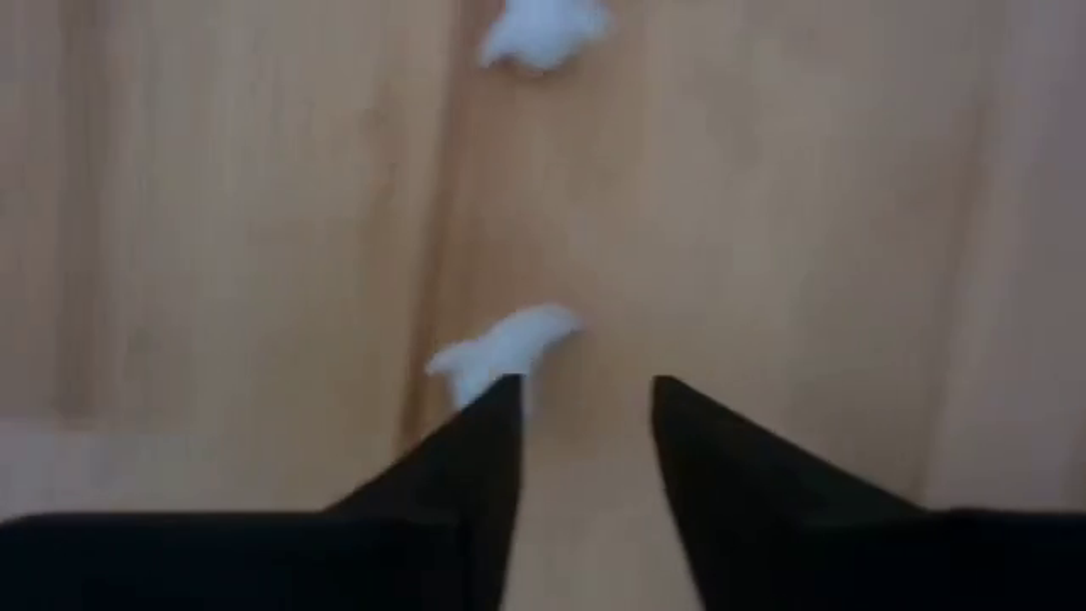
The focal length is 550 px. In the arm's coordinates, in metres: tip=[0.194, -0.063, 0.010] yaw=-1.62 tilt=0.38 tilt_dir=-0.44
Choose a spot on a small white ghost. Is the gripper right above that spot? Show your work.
Small white ghost: at (545, 28)
Where the gripper would land: (577, 391)
Error right in the image ≈ -0.008 m
Error up in the image ≈ 0.083 m
Image right, in the arm's axes = (cos(yaw), sin(yaw)) = (cos(-1.62), sin(-1.62)) = (-0.049, -0.999)
Image up, in the arm's axes = (-sin(yaw), cos(yaw)) = (0.999, -0.049)
Move = error right × image right + error up × image up = -0.008 × (-0.049, -0.999) + 0.083 × (0.999, -0.049) = (0.083, 0.004) m
Goal = tip + move = (0.194, -0.063) + (0.083, 0.004) = (0.277, -0.059) m
Distance to move = √(0.083² + 0.004²) = 0.083 m
Lined up (within 0.02 m)? 0.083 ≥ 0.02, so no
